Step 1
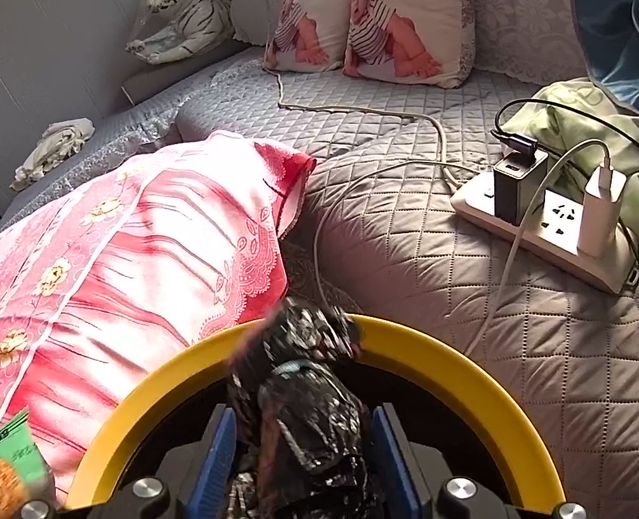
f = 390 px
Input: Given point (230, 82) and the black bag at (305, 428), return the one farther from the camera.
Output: point (230, 82)
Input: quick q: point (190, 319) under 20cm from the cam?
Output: no
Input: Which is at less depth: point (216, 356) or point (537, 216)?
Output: Point (216, 356) is in front.
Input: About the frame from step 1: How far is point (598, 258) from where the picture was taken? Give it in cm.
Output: It's roughly 27.9cm from the lens.
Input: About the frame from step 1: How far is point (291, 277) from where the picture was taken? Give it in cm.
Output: About 55.0cm from the camera.
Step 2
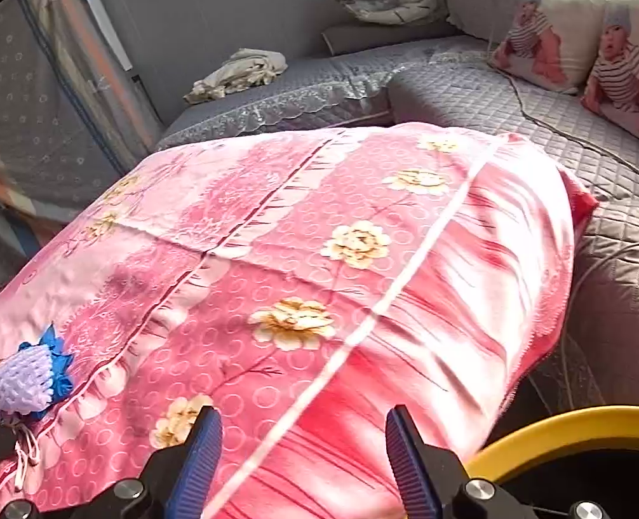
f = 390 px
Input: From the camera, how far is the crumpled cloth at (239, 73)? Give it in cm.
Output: Somewhere near 171.0cm.
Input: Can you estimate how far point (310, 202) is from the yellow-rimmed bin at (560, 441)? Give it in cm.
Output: Somewhere around 27.6cm.
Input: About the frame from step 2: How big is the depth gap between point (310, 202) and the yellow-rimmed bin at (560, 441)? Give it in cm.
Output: 18.4cm farther.
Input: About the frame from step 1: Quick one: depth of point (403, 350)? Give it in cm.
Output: Estimated at 19.0cm.
